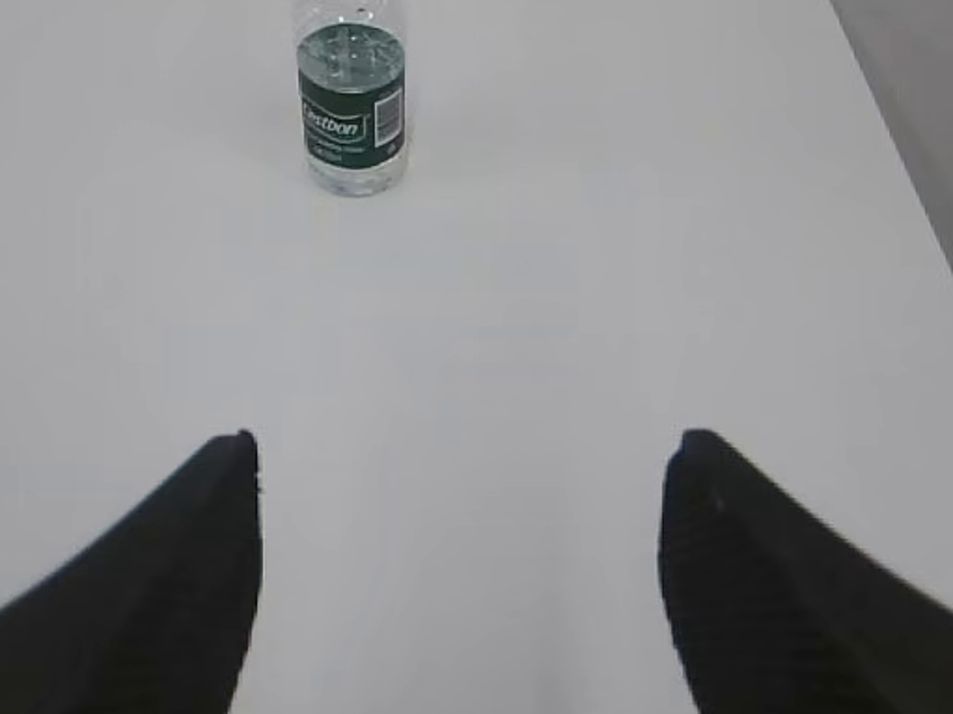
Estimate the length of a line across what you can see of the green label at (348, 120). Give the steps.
Physical size ≈ 5.3 cm
Edges: (303, 120), (403, 120)
Size in the image = 403 - 303 = 100 px
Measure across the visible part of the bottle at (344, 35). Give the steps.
Physical size ≈ 5.3 cm
Edges: (296, 37), (404, 34)
Size in the image = √((404 - 296)² + (37 - 34)²) = 108 px
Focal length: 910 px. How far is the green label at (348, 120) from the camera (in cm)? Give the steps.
Depth = focal length × physical size / size in the image = 910 × 5.3 / 100 = 48.2 cm
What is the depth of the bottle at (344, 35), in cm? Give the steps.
Depth = focal length × physical size / size in the image = 910 × 5.3 / 108 = 44.7 cm
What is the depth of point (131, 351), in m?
0.445
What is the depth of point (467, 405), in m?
0.435
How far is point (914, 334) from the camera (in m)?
0.478
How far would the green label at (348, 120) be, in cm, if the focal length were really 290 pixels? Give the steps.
Depth = focal length × physical size / size in the image = 290 × 5.3 / 100 = 15.4 cm
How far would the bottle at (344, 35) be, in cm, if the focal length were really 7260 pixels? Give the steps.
Depth = focal length × physical size / size in the image = 7260 × 5.3 / 108 = 356.3 cm
